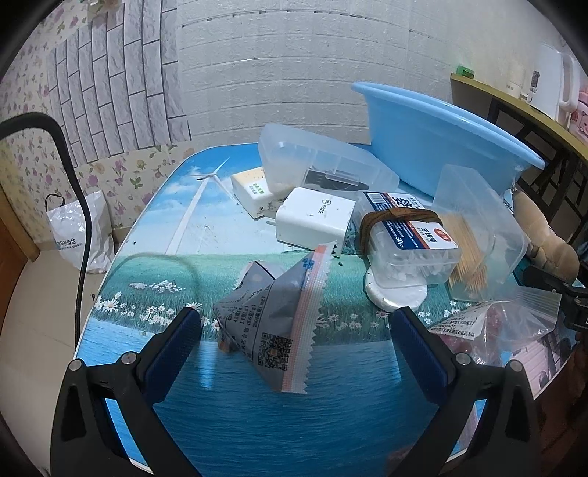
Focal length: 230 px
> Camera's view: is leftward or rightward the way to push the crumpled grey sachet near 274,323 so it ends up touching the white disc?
Rightward
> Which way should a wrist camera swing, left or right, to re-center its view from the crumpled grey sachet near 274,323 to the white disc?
Right
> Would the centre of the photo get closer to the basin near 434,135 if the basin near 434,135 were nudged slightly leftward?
Yes
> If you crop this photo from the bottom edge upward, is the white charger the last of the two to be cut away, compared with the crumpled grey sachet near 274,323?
Yes
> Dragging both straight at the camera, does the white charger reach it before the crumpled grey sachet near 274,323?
No
